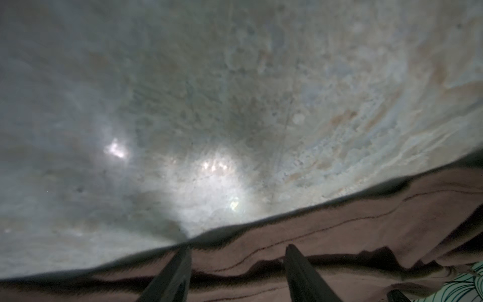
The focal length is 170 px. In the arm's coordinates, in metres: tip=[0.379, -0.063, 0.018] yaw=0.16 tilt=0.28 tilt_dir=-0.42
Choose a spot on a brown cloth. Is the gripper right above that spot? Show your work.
Brown cloth: at (398, 240)
Spot straight below the gripper: (233, 240)
Error right in the picture ≈ 0.170 m
Error up in the picture ≈ -0.067 m
Picture right, in the arm's axes = (cos(yaw), sin(yaw)) = (cos(0.16), sin(0.16)) = (0.987, 0.159)
Picture up, in the arm's axes = (-sin(yaw), cos(yaw)) = (-0.159, 0.987)
Move = error right * picture right + error up * picture up = 0.170 * (0.987, 0.159) + (-0.067) * (-0.159, 0.987) = (0.178, -0.039) m
New position = tip + move = (0.379, -0.063) + (0.178, -0.039) = (0.557, -0.102) m
Length of the move = sqrt(0.178^2 + (-0.039)^2) = 0.182 m
Lined up (within 0.02 m)? 0.182 >= 0.02, so no
